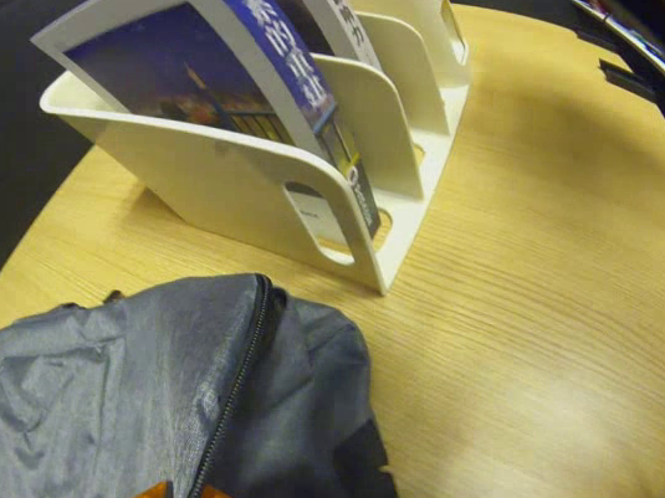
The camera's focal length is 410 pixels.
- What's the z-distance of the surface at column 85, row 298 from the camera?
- 35.4 cm.
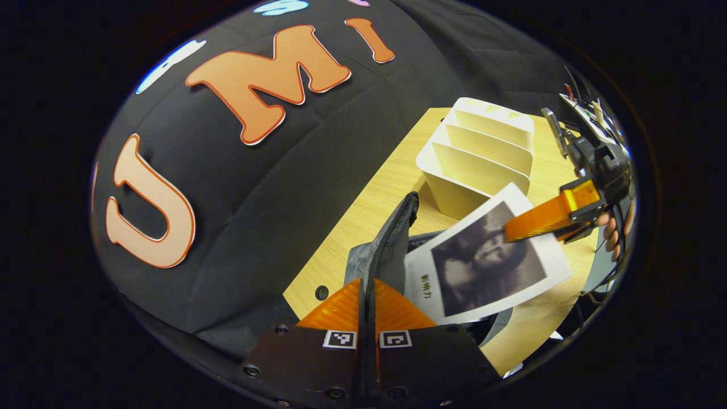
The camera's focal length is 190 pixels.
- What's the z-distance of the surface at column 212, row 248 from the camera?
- 32.5 cm.
